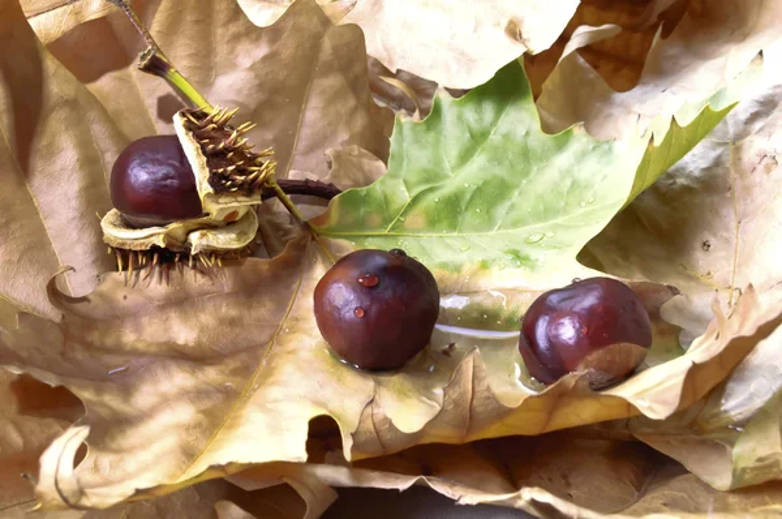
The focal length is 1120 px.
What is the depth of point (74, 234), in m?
0.288
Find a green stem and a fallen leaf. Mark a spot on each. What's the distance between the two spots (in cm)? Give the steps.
Green stem: pixel (171, 77), depth ≈ 27.8 cm
Fallen leaf: pixel (503, 187), depth ≈ 29.6 cm
Gap in the image plane ≈ 8.8 cm
Depth gap = 29.6 − 27.8 = 1.8 cm
Straight-line distance = √(gap in the image plane² + depth gap²) = √(8.8² + 1.8²) = 9.0 cm
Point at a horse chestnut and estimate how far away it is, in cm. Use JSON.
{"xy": [585, 333], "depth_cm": 25.2}
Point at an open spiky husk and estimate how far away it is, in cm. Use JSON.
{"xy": [215, 193], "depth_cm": 27.1}
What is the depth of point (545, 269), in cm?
28.1
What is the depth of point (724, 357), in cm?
23.1
